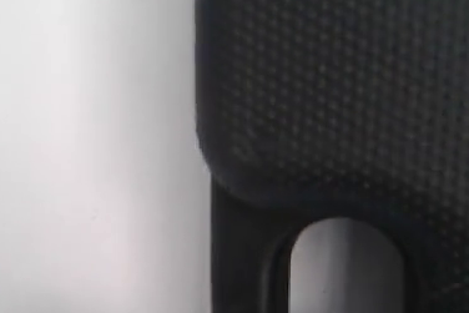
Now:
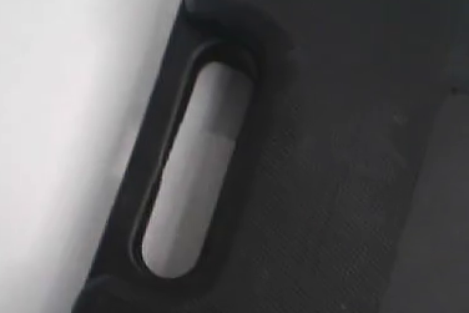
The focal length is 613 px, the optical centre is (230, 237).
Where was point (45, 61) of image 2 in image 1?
[54, 267]
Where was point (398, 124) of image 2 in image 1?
out of view
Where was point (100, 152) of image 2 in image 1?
out of view
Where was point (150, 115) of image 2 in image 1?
out of view
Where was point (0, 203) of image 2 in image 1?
out of view
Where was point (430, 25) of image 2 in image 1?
out of view
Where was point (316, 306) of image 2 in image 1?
out of view
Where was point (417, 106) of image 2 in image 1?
out of view
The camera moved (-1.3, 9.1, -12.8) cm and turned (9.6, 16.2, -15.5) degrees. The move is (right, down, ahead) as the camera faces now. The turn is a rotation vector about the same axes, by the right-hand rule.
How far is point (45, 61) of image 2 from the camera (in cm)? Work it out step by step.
Same point in image 1: (54, 267)
Lens distortion: small
With the camera's turn undone = (54, 267) rotated by (-9.6, -16.2, 15.5) degrees = (-177, 300)
Shift in y = 300 - 61 = 239 px
Pixels from centre = 300 - 237 = 63 px
Depth = (focal length · move down - pixels from centre · move ahead) / shift = (613 · 9.1 - 63 · (-12.8)) / 239 = (5578.3 - (-806.4)) / 239 = 6384.7 / 239 = 26.7 cm
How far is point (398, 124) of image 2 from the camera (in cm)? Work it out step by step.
Same point in image 1: out of view, so can't triangulate
Depth ≈ 21.7 cm
